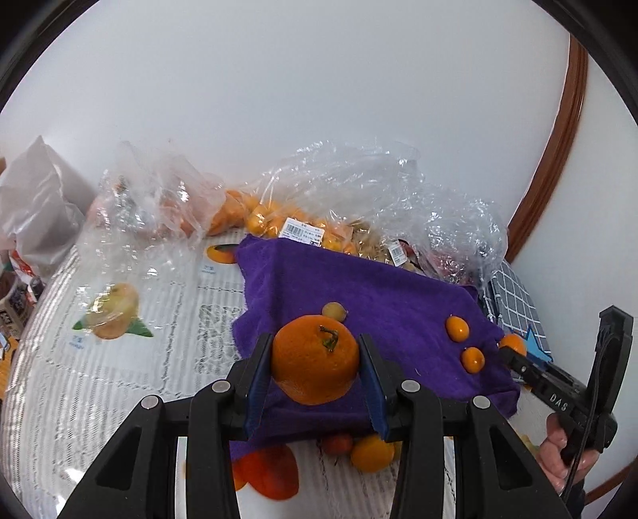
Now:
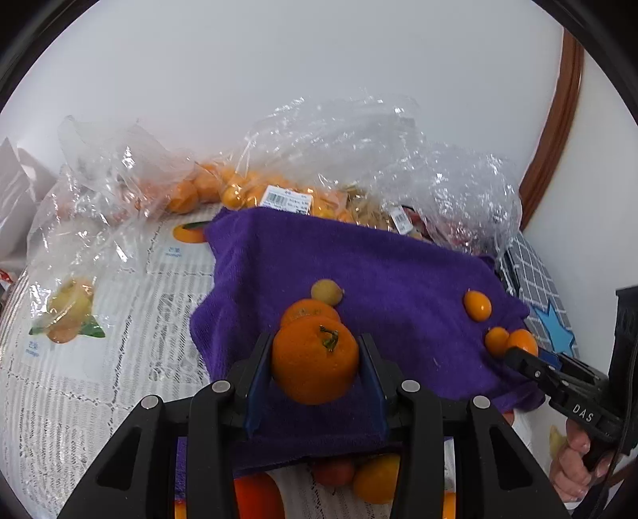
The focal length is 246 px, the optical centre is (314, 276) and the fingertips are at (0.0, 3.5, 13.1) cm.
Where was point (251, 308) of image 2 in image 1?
[277, 320]
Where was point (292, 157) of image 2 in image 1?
[308, 192]
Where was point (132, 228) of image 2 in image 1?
[173, 245]
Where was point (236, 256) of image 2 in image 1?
[267, 279]
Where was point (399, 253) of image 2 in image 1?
[393, 282]
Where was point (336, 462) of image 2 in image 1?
[338, 436]
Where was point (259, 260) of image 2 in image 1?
[283, 283]
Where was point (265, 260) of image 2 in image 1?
[288, 283]
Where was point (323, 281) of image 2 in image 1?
[332, 303]
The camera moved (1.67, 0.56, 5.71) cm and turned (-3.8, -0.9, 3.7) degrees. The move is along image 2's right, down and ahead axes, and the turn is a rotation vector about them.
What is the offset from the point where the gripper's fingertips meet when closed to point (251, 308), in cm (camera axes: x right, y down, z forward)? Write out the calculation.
Same point in image 1: (277, 320)
Lens distortion: small
With the camera's turn undone = (277, 320) rotated by (3.8, 0.9, -3.7) degrees = (284, 305)
Parallax in x = 284 - 251 = 33 px
Pixels from centre = 284 - 314 = -30 px
Depth = (focal length * move right - pixels from centre * move ahead) / parallax = (246 * 1.67 - (-30) * 5.71) / 33 = (410.82 - (-171.3)) / 33 = 582.12 / 33 = 17.6 cm
Right of the camera ≈ -4.7 cm
Down from the camera ≈ 2.3 cm
From the fingertips = (right, down, depth) - fingertips = (-4.7, 2.3, 17.6) - (0.0, 3.5, 13.1) = (-4.7, -1.2, 4.5) cm
Between the fingers? no
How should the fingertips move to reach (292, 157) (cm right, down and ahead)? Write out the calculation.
Same point in image 1: (308, 192)
Lens distortion: too large to triangulate
Estimated depth ≈ 28.8 cm
Right of the camera ≈ -2.9 cm
Down from the camera ≈ -15.3 cm
From the fingertips = (right, down, depth) - fingertips = (-2.9, -15.3, 28.8) - (0.0, 3.5, 13.1) = (-2.9, -18.8, 15.7) cm
Between the fingers? no
